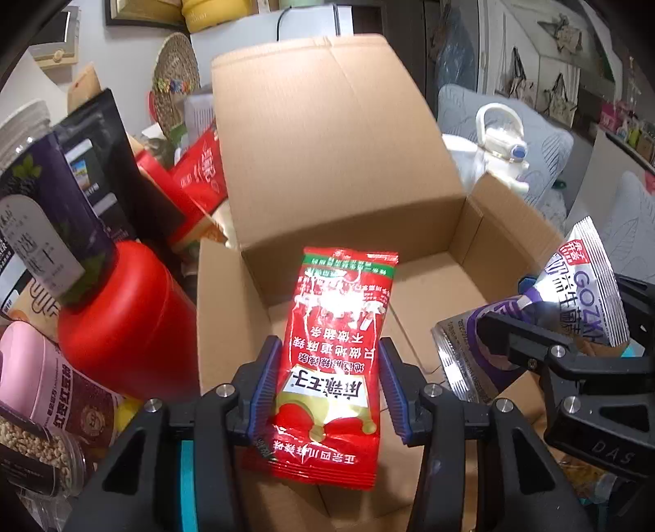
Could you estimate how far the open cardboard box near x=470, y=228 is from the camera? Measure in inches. 9.4
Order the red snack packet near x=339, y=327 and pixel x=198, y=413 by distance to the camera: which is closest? pixel x=198, y=413
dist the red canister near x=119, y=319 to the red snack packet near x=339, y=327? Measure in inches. 4.7
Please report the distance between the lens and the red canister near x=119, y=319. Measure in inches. 3.9
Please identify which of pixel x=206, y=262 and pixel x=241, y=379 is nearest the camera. pixel x=241, y=379
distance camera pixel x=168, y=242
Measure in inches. 7.7
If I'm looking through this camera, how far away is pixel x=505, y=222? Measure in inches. 7.4
